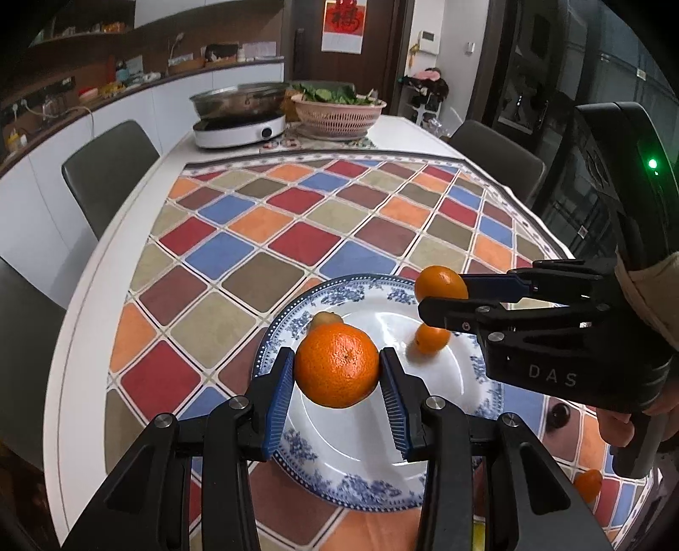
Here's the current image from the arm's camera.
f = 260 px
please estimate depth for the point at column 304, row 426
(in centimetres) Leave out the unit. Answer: 17.3
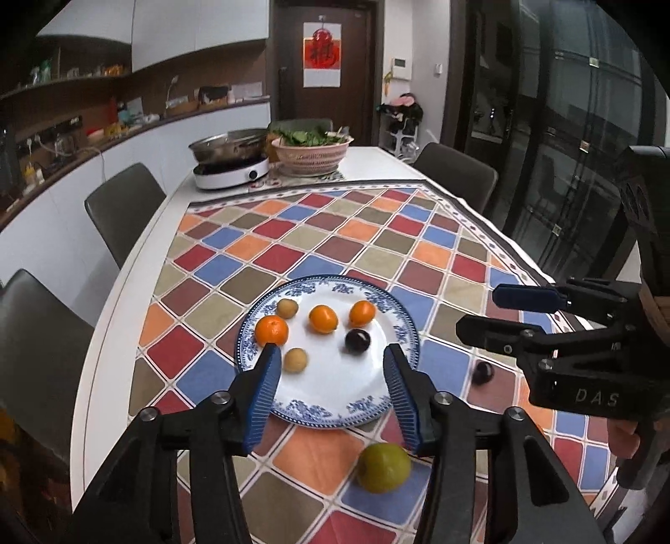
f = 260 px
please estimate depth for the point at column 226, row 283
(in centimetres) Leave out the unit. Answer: 38.4
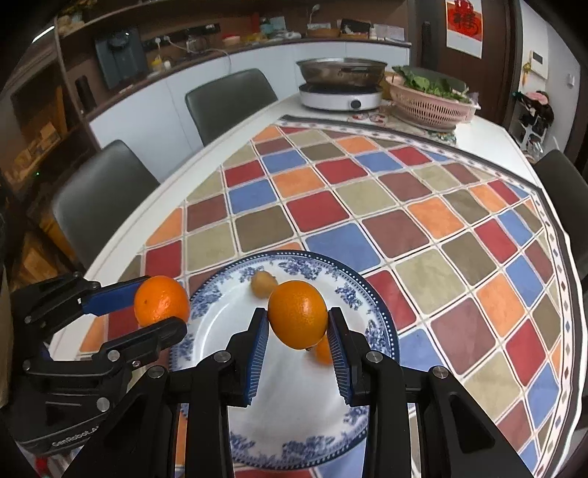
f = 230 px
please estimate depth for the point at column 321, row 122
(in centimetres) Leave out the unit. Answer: 48.6
